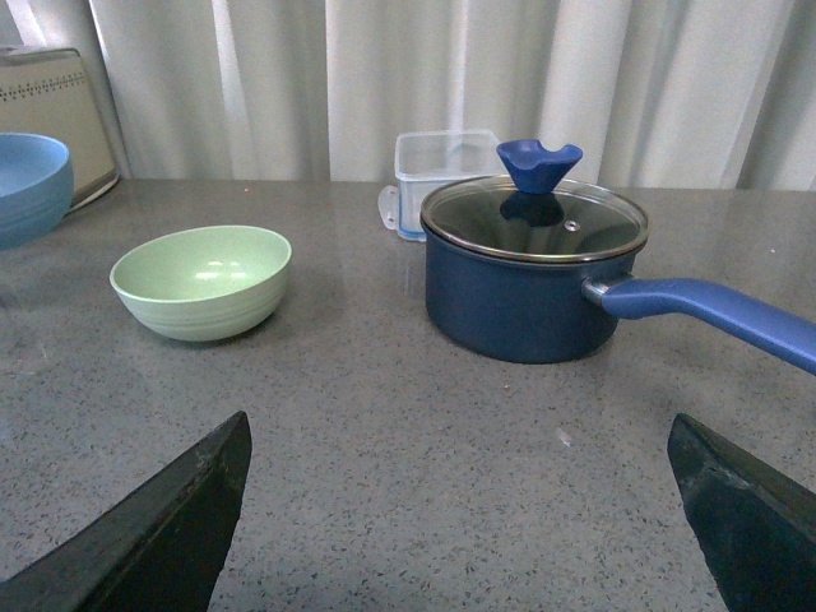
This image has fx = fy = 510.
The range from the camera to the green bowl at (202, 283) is 451 mm.
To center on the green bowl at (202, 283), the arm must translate left.
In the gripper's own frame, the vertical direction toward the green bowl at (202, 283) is down.
